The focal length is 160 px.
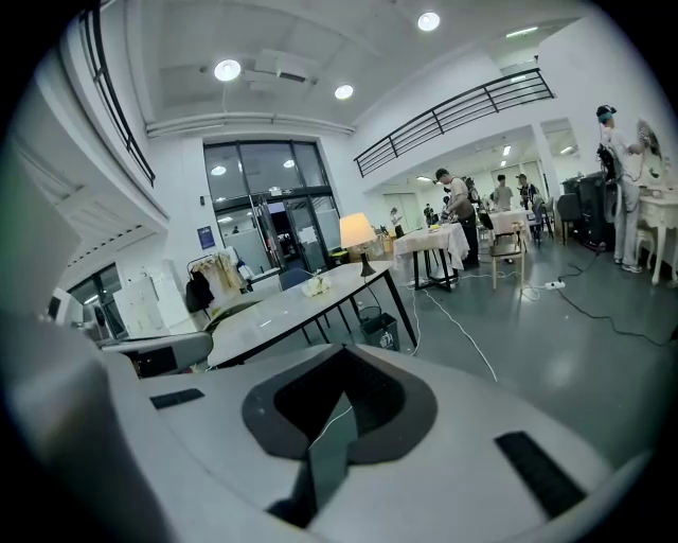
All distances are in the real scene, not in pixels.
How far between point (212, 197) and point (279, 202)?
1.706m

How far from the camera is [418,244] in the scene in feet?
5.529

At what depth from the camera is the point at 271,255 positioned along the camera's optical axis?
380.9cm

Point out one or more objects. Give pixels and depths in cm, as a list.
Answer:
- lamp [358, 235]: 85.4 cm

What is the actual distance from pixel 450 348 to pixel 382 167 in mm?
5163

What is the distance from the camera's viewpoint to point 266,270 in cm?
371.2

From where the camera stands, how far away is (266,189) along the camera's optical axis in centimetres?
380.0

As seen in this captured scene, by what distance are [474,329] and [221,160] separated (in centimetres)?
569.5

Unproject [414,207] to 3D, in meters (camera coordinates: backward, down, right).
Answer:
(-5.793, -2.322, 2.777)

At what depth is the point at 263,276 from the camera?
3.242m

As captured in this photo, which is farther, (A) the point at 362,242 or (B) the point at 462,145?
(B) the point at 462,145

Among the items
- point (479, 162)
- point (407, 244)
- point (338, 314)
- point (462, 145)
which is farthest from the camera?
point (479, 162)

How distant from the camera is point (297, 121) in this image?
11.906ft

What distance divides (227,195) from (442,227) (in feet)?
14.636

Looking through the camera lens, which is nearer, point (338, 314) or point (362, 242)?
point (362, 242)

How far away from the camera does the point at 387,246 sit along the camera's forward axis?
17.579ft

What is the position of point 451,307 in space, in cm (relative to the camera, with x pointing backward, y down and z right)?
(-144.3, 42.0, 111.0)

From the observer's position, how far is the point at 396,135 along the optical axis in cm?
385.2
